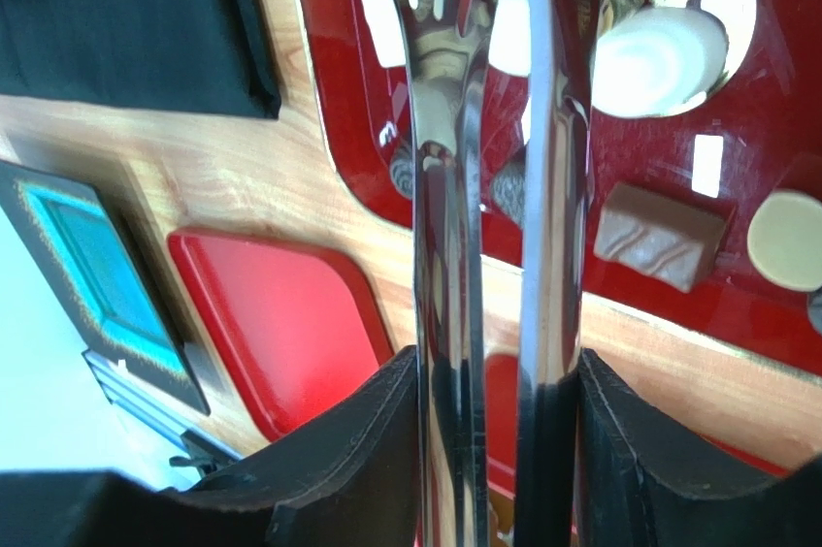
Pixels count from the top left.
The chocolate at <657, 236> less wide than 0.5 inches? no
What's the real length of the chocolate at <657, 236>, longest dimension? Roughly 1.4 inches.
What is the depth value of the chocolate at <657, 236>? Close to 7.1 inches.
